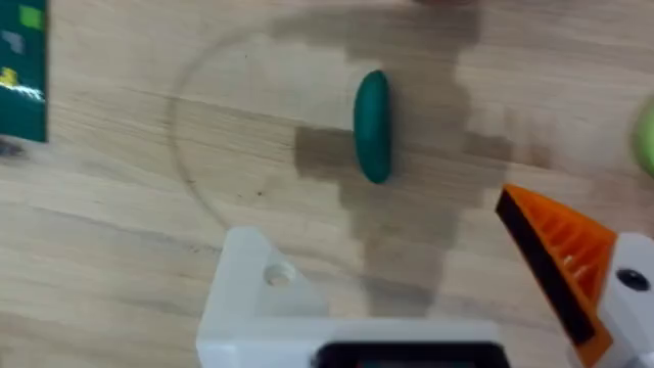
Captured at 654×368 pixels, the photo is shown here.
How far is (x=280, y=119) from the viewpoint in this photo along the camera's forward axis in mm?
338

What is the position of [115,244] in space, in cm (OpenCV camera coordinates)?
(-21.6, 5.9, 38.5)

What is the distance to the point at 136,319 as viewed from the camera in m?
0.407

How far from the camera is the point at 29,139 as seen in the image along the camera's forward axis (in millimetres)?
363

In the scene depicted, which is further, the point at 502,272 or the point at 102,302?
the point at 102,302

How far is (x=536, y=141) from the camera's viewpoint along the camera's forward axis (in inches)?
12.68

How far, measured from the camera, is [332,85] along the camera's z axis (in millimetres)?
327

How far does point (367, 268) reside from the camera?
36.6cm

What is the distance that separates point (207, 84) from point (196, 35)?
42 millimetres

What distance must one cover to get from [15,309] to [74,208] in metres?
0.155

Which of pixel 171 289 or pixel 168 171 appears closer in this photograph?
pixel 168 171

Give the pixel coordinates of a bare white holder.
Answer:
(260, 301)

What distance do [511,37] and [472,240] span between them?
0.587 feet

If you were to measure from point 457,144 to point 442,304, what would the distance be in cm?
15.8

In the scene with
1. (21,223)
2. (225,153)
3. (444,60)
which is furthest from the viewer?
(21,223)

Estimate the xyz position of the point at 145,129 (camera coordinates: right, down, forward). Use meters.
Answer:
(-0.169, -0.055, 0.351)

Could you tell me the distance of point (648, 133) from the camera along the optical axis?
310mm

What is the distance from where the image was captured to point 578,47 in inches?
11.90

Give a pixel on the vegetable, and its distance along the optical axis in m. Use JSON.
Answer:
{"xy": [372, 125], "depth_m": 0.301}
